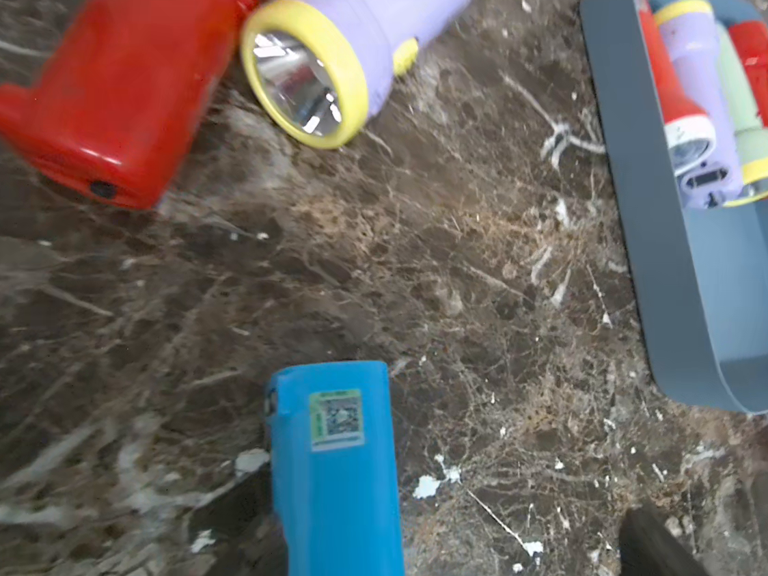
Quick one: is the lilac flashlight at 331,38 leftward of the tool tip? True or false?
true

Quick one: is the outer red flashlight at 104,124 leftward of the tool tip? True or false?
true

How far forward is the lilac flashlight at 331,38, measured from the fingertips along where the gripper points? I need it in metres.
0.10 m

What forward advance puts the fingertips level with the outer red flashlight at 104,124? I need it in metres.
0.06 m

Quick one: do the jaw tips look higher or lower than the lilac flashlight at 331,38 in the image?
lower

